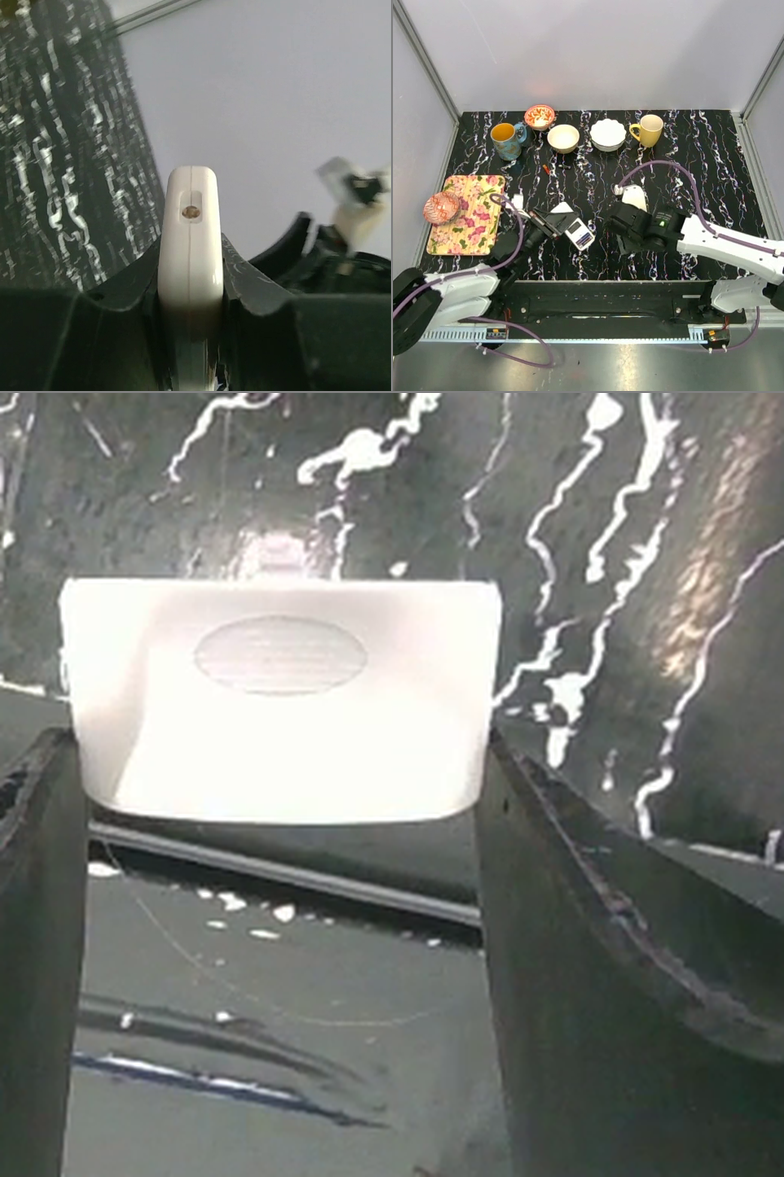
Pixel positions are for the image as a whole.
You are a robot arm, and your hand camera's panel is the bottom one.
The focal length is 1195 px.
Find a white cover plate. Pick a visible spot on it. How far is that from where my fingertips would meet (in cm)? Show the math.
Where the fingertips would meet: at (293, 770), depth ≈ 14.9 cm
White cover plate: at (284, 671), depth ≈ 13.7 cm
Forward = object depth − fingertip depth = 13.7 − 14.9 = -1.2 cm
Right of the fingertips ≈ -0.1 cm
Down from the fingertips ≈ -1.3 cm
Distance = √(forward² + right² + down²) = √((-1.2)² + (-0.1)² + (-1.3)²) = 1.8 cm
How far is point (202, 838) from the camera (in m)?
0.316
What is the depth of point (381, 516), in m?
0.283
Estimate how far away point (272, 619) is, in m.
0.134
